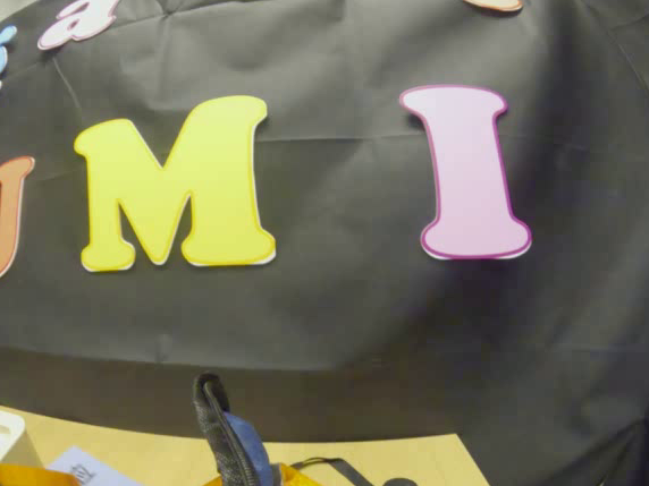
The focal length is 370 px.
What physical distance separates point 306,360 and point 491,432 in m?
0.40

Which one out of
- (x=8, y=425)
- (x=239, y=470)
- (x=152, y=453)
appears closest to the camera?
(x=239, y=470)

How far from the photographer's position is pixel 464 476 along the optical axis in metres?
0.48

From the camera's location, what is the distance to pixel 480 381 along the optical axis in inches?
22.63

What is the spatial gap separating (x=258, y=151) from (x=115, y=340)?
1.454ft

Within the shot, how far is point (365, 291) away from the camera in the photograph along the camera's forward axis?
0.56m

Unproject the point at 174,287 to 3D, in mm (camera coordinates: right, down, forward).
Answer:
(-242, 74, 568)

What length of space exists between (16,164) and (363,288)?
736 mm

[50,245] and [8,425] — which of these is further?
[50,245]

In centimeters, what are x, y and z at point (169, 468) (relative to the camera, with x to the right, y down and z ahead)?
(-25.0, 41.5, 47.0)

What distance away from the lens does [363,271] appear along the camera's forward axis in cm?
56.5

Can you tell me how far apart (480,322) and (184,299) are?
486mm

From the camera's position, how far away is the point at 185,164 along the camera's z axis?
57.4cm

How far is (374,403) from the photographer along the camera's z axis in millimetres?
582

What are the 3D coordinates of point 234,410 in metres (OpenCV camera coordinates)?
(-0.152, 0.326, 0.572)

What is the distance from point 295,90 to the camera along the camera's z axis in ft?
1.90

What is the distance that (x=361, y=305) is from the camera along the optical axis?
1.853ft

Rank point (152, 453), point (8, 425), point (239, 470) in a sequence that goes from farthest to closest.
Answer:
point (152, 453) > point (8, 425) > point (239, 470)

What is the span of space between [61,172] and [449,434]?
0.95 meters

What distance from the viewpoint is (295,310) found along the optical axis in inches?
22.32

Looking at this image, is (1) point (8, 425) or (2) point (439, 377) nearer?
(1) point (8, 425)

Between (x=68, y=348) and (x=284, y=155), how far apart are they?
0.56m

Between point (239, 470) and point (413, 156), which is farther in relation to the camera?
point (413, 156)
